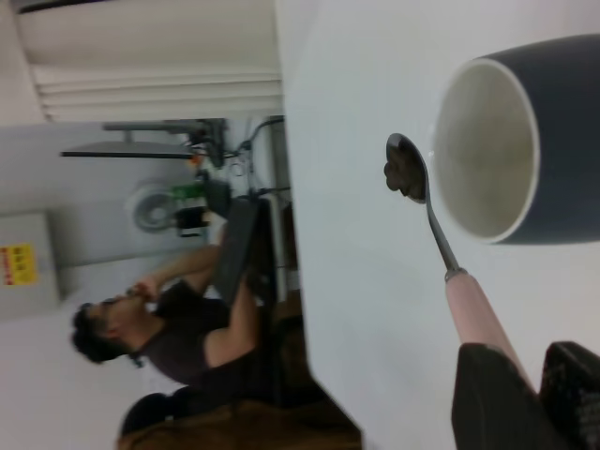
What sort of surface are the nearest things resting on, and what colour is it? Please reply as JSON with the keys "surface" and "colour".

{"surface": "table", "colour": "white"}

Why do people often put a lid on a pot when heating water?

To keep heat in so it boils faster

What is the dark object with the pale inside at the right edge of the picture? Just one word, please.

Cup

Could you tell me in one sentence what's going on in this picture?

A gripper with black fingers is at the pink handle of a spoon holding something brown, next to a cup on a white table, while a person sits in the blurry background of this sideways view.

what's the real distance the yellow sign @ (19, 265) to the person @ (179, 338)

1.32 meters

